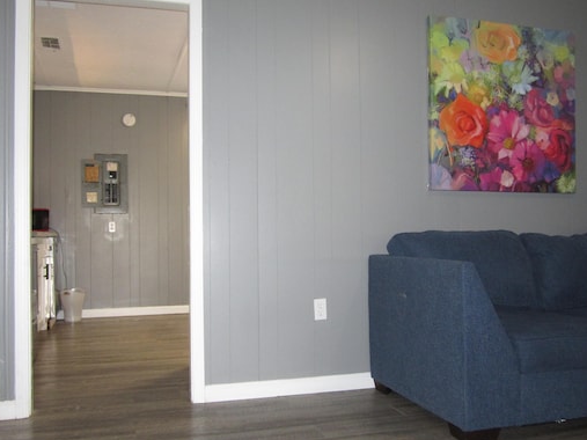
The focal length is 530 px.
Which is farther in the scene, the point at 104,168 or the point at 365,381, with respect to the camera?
the point at 104,168

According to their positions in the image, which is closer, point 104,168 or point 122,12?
point 122,12

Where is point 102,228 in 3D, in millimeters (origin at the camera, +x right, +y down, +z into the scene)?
(-2122, 97, 5921)

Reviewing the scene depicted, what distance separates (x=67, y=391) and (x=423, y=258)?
2044 millimetres

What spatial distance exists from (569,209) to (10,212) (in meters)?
3.18

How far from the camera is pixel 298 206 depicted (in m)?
2.86

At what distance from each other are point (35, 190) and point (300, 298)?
13.5ft

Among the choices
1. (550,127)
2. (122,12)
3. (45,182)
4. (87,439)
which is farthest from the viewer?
(45,182)

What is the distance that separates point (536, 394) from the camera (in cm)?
211

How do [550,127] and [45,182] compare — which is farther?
[45,182]

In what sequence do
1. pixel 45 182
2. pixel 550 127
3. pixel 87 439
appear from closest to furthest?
pixel 87 439 < pixel 550 127 < pixel 45 182

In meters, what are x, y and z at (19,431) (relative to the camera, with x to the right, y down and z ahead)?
(-1.19, 0.92, 2.32)

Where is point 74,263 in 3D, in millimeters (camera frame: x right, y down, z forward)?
(-2387, 475, 5819)

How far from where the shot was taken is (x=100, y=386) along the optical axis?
3018 mm

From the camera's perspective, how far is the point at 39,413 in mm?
2547

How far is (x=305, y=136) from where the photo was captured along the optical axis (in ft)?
9.47

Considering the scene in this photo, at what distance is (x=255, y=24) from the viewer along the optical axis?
2.83 meters

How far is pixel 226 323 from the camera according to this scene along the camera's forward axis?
275cm

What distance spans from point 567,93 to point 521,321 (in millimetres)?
1761

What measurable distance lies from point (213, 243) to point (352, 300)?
82 cm

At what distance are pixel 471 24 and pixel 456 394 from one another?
85.9 inches

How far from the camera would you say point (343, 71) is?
2.96 metres

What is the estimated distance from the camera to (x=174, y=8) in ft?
9.17
